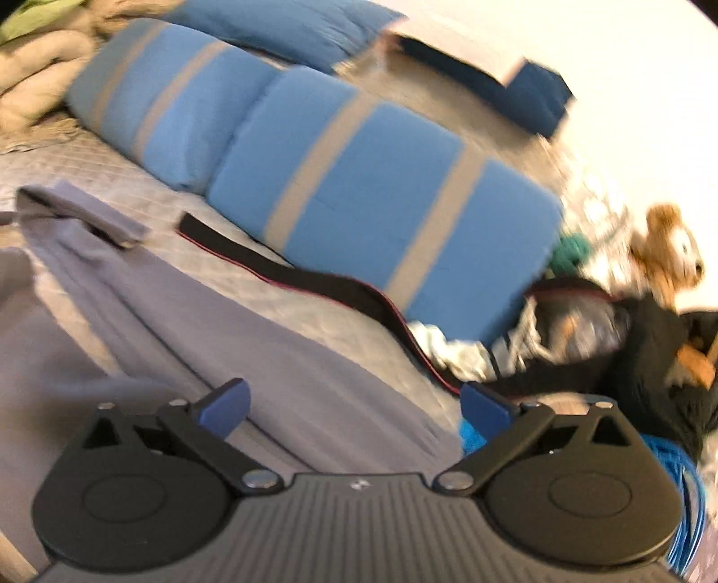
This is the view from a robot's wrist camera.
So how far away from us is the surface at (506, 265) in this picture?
The surface at (506, 265) sits about 45.4 cm away.
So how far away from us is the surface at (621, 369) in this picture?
The surface at (621, 369) sits about 31.8 cm away.
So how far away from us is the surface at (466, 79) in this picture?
The surface at (466, 79) sits about 46.3 cm away.
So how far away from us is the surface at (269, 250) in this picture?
The surface at (269, 250) sits about 52.8 cm away.
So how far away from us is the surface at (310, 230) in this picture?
The surface at (310, 230) sits about 49.8 cm away.
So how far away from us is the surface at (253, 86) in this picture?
The surface at (253, 86) sits about 51.6 cm away.
